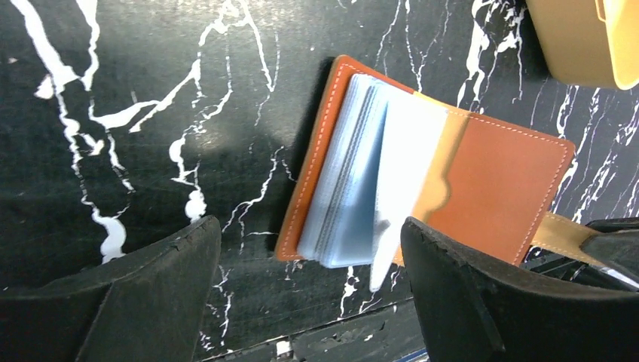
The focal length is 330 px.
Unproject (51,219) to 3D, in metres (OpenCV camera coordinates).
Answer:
(-0.096, 0.013, 0.118)

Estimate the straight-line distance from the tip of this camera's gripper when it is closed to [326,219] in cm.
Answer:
1.5

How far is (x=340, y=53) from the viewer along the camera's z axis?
0.503 ft

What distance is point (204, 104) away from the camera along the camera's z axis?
0.430 ft

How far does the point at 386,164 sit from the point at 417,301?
2.52 inches

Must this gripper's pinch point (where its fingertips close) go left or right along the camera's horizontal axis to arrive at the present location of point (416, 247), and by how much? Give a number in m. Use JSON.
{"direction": "right", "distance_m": 0.042}

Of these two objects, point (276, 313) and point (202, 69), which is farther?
point (276, 313)

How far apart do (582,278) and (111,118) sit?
49.2cm

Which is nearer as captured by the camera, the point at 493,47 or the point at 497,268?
the point at 497,268

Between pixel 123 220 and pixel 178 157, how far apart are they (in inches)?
1.32

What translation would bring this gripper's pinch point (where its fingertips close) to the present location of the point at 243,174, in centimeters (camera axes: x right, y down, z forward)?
(-3.0, -2.2, 0.0)

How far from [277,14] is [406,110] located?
0.073m

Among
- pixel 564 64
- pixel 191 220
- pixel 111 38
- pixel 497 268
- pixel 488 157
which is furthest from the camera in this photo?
pixel 564 64

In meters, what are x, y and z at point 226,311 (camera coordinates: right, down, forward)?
(-0.046, 0.067, 0.171)

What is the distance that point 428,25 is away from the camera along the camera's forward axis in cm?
17.3

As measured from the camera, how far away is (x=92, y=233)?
12.6 centimetres

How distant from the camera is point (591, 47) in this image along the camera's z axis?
19.3cm

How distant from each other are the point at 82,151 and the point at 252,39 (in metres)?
0.077

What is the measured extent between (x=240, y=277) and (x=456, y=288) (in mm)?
111

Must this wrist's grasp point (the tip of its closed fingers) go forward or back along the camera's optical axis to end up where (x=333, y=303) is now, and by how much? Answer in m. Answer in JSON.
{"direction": "forward", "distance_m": 0.060}

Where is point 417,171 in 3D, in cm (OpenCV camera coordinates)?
(5.6, -0.7, 17.5)

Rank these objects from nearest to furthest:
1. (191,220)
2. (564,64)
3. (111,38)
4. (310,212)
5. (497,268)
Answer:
(497,268) < (111,38) < (191,220) < (310,212) < (564,64)

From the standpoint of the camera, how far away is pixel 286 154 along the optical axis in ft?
0.516

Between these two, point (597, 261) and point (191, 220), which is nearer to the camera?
point (191, 220)

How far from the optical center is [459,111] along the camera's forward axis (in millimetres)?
192

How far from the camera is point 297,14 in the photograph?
5.40 inches

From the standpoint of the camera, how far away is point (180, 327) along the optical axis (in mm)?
106
